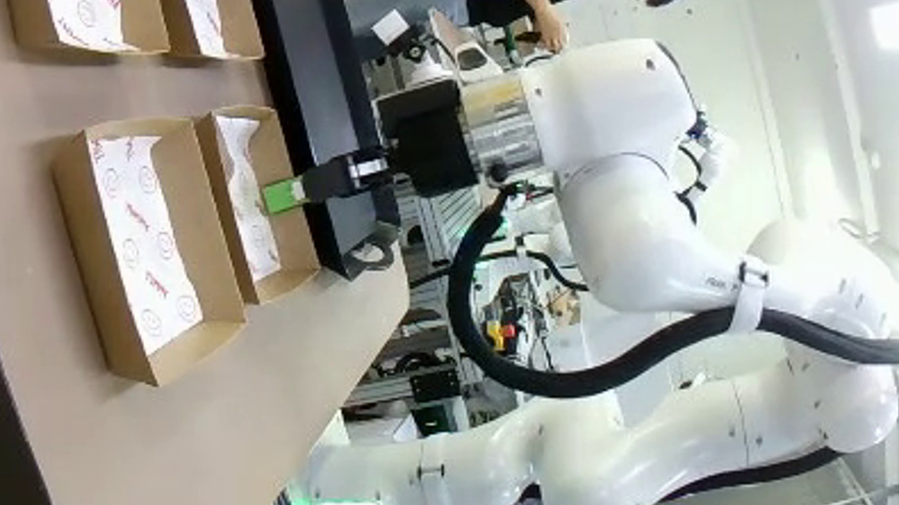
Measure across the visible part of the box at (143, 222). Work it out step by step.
Physical size: about 15.4 cm
Opposite edges: (116, 123), (184, 369)
Size in the image = sqrt((184 - 116)^2 + (369 - 123)^2) = 255 px
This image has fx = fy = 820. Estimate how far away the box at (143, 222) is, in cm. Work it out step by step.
Depth = focal length * physical size / size in the image = 820 * 15.4 / 255 = 49.5 cm
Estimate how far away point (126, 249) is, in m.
0.475
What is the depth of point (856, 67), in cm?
337.3
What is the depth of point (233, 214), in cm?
58.4
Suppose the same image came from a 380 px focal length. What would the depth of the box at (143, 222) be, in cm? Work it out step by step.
Depth = focal length * physical size / size in the image = 380 * 15.4 / 255 = 22.9 cm
